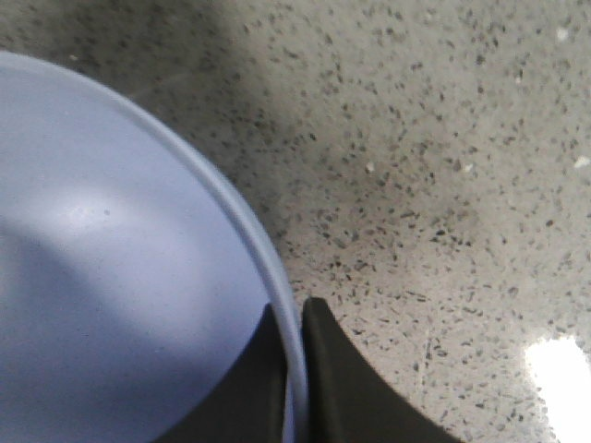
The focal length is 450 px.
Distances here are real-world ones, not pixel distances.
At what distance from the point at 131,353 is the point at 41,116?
8.2cm

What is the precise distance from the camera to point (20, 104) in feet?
0.418

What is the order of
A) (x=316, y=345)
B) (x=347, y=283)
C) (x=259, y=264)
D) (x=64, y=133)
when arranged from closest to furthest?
(x=316, y=345) → (x=259, y=264) → (x=64, y=133) → (x=347, y=283)

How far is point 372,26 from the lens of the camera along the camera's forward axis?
153mm

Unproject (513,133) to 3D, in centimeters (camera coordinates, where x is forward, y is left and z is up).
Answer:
(14.8, -7.0, 2.5)

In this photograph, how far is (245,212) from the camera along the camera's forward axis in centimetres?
13.3

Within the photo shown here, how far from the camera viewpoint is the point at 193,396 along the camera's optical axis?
0.151 meters

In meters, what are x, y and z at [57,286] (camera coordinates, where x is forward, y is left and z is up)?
(0.158, 0.084, -0.026)

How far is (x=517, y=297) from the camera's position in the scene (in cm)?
15.0

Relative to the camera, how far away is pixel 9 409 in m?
0.158

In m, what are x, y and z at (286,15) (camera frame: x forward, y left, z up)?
(0.157, 0.004, 0.068)

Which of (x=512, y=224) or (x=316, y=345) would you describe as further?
(x=512, y=224)

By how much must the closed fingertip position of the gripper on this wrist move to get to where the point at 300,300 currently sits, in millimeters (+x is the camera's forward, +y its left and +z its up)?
(44, 0, 0)

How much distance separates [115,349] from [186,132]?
80 mm

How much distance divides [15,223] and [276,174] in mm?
89

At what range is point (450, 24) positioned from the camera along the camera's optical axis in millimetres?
149

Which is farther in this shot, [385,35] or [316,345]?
[385,35]

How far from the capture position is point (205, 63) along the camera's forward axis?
6.40 inches

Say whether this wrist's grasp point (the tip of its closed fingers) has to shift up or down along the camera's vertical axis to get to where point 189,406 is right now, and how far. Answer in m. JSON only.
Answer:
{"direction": "down", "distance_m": 0.032}

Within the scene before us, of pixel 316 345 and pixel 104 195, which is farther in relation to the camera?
pixel 104 195

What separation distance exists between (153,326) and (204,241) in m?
0.036

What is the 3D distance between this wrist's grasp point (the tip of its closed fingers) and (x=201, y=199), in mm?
52

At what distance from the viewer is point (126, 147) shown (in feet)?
0.446

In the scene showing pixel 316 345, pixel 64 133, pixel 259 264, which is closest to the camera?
pixel 316 345

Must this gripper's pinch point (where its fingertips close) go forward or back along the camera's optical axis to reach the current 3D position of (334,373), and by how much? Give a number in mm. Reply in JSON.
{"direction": "back", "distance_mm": 38}

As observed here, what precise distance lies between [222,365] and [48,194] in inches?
3.14

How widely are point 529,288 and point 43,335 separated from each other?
0.545 ft
